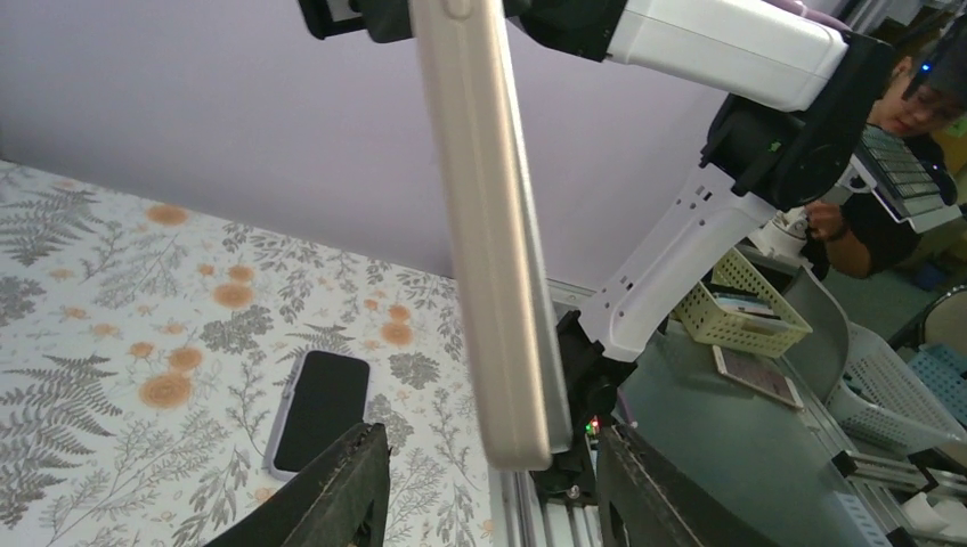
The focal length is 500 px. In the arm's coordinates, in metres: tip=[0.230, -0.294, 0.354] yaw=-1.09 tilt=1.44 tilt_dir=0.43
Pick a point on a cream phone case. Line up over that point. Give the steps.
Cream phone case: at (490, 228)
Spot straight below the gripper: (495, 450)
Gap right in the picture ≈ -0.015 m
Gap up in the picture ≈ 0.010 m
Picture right, in the arm's axes = (cos(yaw), sin(yaw)) = (cos(-1.09), sin(-1.09)) = (0.462, -0.887)
Picture up, in the arm's axes = (-sin(yaw), cos(yaw)) = (0.887, 0.462)
Move = gap right × picture right + gap up × picture up = -0.015 × (0.462, -0.887) + 0.010 × (0.887, 0.462) = (0.002, 0.018) m
New position = tip + move = (0.230, -0.294) + (0.002, 0.018) = (0.232, -0.276) m
Length of the move = √(0.002² + 0.018²) = 0.018 m
Lined up before moving (within 0.02 m)? 0.018 < 0.02, so yes
